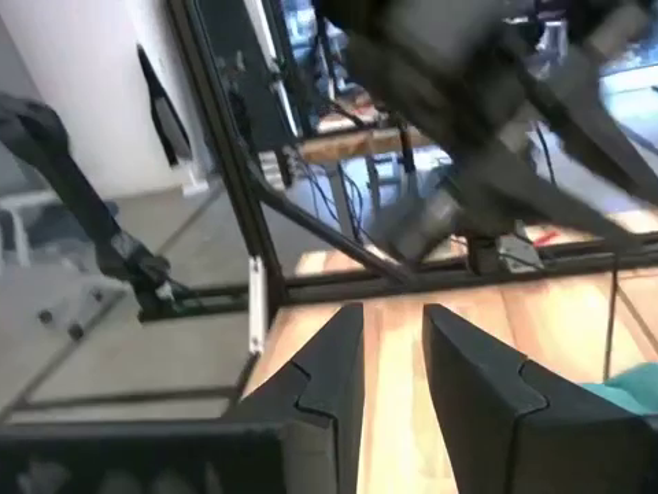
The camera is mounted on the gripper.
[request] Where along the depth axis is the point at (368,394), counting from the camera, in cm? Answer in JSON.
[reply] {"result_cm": 57.6}
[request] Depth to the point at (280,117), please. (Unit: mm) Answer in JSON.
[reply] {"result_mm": 2381}
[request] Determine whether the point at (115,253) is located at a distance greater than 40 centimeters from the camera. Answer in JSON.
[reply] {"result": true}
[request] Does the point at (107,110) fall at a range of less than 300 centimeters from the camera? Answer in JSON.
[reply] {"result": false}
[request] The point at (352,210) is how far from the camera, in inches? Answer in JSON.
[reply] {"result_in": 77.6}
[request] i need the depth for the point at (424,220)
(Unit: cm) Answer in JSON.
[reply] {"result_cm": 22.4}
